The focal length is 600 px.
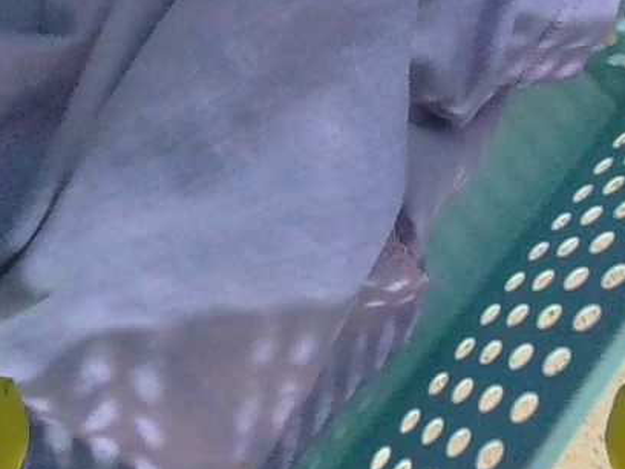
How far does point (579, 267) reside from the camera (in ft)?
0.600

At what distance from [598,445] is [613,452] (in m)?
0.157

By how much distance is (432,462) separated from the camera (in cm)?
16.7

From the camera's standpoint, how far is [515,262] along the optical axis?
21.7 centimetres

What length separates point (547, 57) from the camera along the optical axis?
0.172 m

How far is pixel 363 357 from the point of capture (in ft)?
0.613

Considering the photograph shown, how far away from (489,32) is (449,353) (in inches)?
4.12

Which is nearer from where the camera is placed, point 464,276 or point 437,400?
point 437,400

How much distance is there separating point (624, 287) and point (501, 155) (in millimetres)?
87

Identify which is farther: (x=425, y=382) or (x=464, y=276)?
(x=464, y=276)

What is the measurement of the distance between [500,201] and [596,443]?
3.90 inches

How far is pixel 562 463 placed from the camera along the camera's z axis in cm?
22.8

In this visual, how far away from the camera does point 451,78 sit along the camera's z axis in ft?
0.547

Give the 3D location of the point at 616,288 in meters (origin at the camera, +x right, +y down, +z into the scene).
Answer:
(0.082, 0.015, 0.162)

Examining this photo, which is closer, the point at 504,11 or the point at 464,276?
the point at 504,11

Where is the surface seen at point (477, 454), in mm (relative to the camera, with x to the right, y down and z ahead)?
(42, 55, 155)

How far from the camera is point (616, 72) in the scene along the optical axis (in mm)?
236
